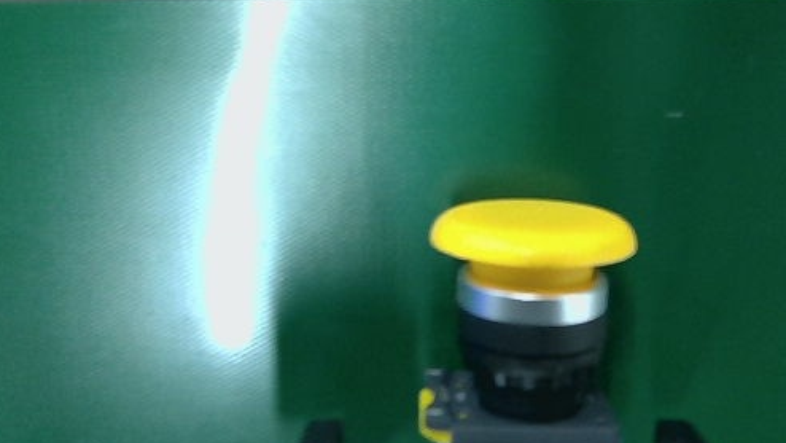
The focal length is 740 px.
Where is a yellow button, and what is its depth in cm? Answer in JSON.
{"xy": [522, 244], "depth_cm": 14.3}
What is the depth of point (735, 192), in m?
0.165
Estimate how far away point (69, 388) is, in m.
0.165
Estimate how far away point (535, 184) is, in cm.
16.3
